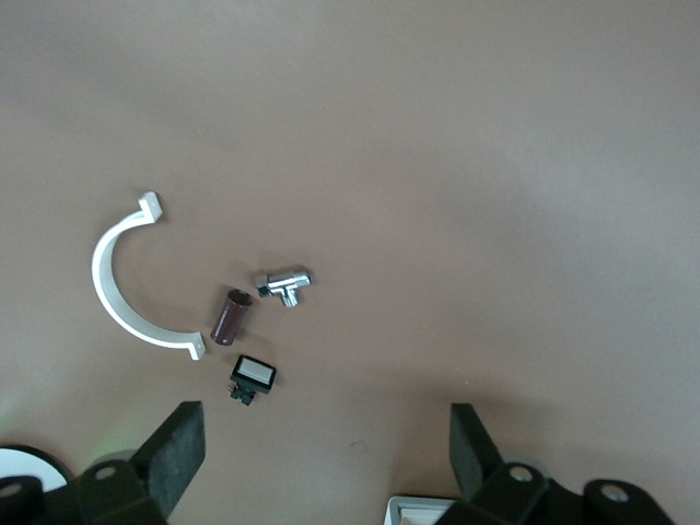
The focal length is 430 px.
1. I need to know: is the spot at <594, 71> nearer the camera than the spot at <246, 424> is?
Yes.
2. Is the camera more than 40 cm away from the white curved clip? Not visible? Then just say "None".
Yes.
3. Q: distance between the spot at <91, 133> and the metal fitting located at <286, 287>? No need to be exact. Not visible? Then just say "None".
Around 25 cm.
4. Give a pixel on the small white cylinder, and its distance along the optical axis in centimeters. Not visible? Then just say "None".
None
